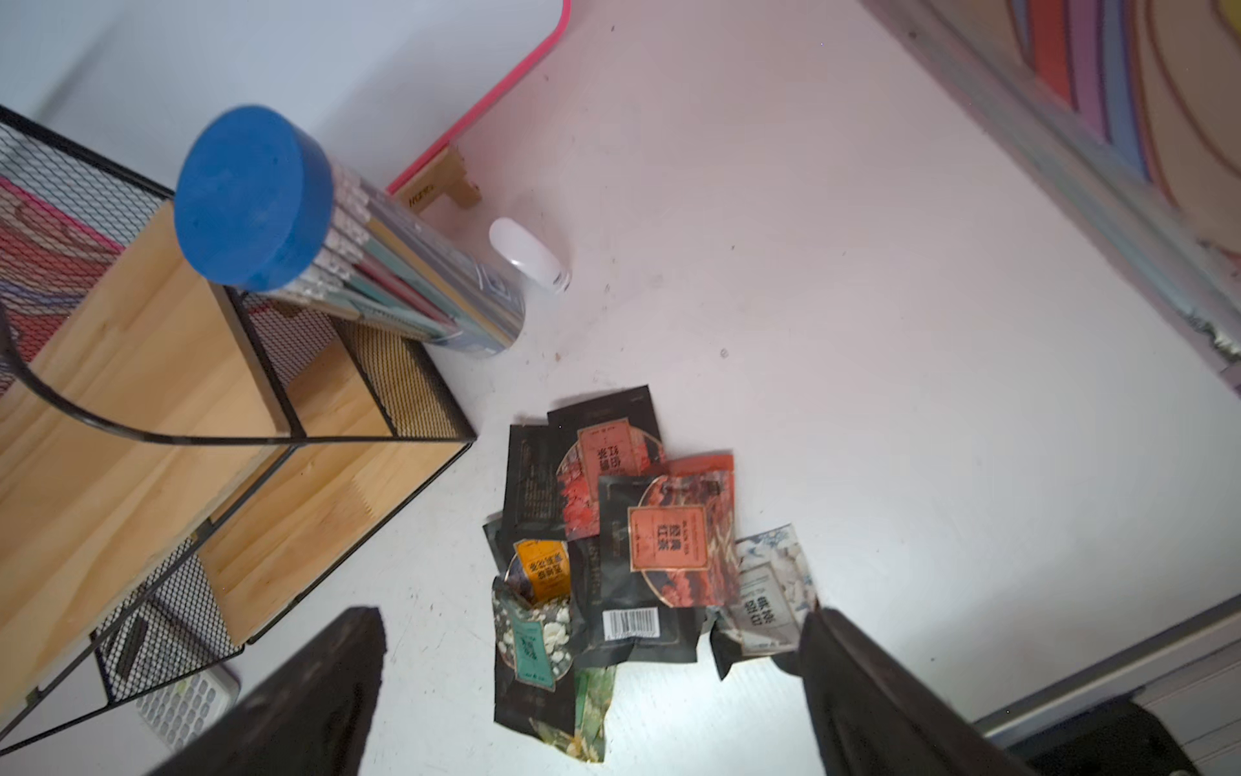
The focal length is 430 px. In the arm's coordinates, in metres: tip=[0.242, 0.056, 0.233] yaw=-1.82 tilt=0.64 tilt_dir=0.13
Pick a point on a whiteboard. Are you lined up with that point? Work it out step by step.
Whiteboard: at (381, 74)
Spot straight below the gripper: (688, 510)
Error right in the picture ≈ -0.190 m
Error up in the picture ≈ 0.269 m
Picture right, in the arm's axes = (cos(yaw), sin(yaw)) = (cos(-1.82), sin(-1.82)) = (-0.247, -0.969)
Picture up, in the arm's axes = (-sin(yaw), cos(yaw)) = (0.969, -0.247)
Move = error right · picture right + error up · picture up = -0.190 · (-0.247, -0.969) + 0.269 · (0.969, -0.247) = (0.308, 0.118) m
Target = tip + move = (0.242, 0.056) + (0.308, 0.118) = (0.550, 0.174) m
Distance to move = √(0.308² + 0.118²) = 0.330 m
Lined up (within 0.02 m)? 0.330 ≥ 0.02, so no
